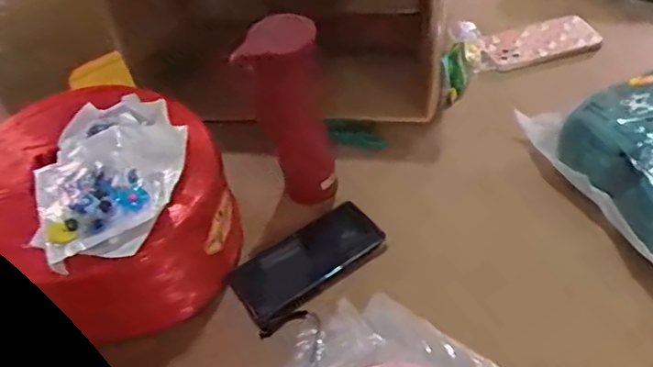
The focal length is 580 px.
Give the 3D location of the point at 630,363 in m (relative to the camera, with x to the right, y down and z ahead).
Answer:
(0.274, 0.163, 0.524)

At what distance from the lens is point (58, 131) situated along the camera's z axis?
0.619 meters

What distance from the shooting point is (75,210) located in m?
0.510

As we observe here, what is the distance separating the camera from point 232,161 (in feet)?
2.952

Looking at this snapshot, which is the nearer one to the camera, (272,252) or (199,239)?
(199,239)

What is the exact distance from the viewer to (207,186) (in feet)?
1.840

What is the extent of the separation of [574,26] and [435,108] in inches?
11.49

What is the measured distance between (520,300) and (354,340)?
160 millimetres

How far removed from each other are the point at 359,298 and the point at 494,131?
0.306m

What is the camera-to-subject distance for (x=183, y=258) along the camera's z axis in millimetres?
541

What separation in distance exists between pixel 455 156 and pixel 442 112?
8.3 centimetres

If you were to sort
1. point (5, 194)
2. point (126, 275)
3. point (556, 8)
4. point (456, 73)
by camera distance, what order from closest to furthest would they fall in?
point (126, 275), point (5, 194), point (456, 73), point (556, 8)

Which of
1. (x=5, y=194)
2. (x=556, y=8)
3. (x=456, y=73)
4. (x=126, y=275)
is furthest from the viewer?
(x=556, y=8)

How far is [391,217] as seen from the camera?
0.635 metres

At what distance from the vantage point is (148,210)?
19.90 inches

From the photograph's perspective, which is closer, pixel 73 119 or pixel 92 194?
pixel 92 194

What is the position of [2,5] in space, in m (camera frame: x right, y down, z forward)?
(-0.892, -0.491, 1.595)

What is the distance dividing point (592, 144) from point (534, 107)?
182mm

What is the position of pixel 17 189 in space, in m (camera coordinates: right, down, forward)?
(-0.305, 0.006, 0.574)

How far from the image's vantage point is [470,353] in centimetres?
52.2

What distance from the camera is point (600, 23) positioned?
2.992ft

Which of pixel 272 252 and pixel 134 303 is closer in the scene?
pixel 134 303

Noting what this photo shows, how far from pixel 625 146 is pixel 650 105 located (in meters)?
0.056
